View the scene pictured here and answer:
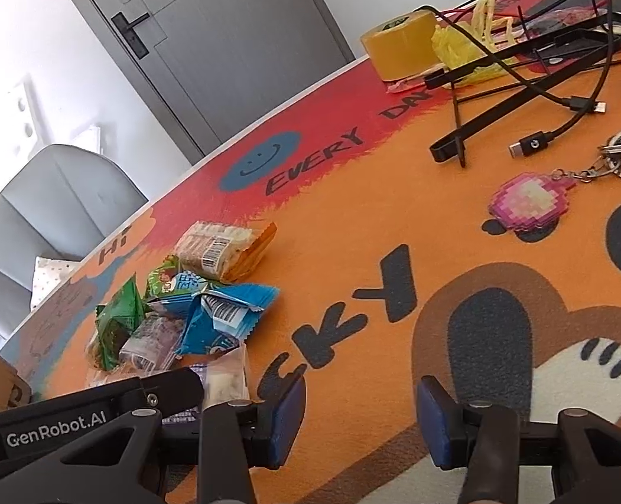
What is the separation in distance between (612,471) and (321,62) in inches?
79.18

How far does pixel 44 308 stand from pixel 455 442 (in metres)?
0.588

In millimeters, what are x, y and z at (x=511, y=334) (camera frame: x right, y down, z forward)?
(79, 32, 160)

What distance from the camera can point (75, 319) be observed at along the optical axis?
0.417 meters

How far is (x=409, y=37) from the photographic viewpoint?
0.372 metres

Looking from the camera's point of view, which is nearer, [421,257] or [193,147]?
[421,257]

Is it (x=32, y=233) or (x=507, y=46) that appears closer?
(x=507, y=46)

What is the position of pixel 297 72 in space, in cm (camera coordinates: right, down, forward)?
(-7.1, -79.6, 185.6)

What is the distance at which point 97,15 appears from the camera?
4.857ft

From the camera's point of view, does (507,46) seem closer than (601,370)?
No

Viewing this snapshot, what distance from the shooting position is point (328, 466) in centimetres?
16.2

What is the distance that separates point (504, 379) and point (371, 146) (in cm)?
22.6

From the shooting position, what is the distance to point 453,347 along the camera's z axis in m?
0.171

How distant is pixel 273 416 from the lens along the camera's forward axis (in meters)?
0.100

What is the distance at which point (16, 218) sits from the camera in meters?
0.873

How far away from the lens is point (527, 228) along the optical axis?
7.60 inches

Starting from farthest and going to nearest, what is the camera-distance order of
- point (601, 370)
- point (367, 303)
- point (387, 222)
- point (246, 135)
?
point (246, 135), point (387, 222), point (367, 303), point (601, 370)

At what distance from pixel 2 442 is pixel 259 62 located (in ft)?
6.267

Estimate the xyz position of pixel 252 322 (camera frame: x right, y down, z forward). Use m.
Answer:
(-0.031, 0.036, 0.228)

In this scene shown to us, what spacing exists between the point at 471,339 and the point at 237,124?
1871 mm

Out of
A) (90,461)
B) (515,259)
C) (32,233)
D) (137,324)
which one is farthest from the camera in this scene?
(32,233)

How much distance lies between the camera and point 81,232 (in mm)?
936

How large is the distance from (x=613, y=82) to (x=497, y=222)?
158 mm
